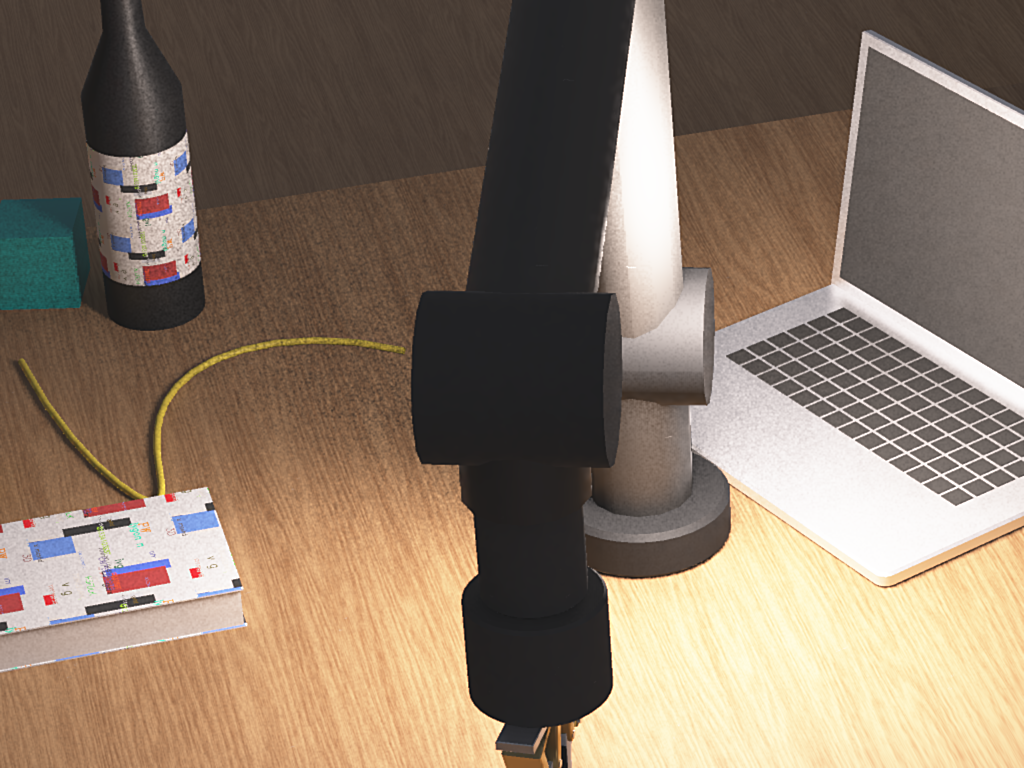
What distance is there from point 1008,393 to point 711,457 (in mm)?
228

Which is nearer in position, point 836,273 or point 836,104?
point 836,273

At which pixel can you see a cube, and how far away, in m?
[42, 253], 3.046 m

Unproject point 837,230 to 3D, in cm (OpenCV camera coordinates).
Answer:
(25.5, -12.0, 310.8)

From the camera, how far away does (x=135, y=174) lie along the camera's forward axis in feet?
9.72

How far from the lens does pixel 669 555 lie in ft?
8.84

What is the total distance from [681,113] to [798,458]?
2094 mm

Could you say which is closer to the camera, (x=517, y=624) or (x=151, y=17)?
(x=517, y=624)

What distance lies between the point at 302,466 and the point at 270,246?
0.33 metres

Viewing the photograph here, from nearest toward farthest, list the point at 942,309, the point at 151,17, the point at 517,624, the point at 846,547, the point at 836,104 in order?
1. the point at 517,624
2. the point at 846,547
3. the point at 942,309
4. the point at 836,104
5. the point at 151,17

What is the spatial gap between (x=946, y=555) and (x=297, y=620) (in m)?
0.44

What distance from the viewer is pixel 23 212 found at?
307.5 centimetres

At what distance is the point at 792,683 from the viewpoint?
259.0cm

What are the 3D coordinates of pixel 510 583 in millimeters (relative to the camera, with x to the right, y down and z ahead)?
(-1, 108, 2147)

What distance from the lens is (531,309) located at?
2.09 m

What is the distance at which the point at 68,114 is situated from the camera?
16.245 feet

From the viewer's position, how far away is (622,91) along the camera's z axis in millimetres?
2257

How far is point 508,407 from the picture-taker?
81.59 inches
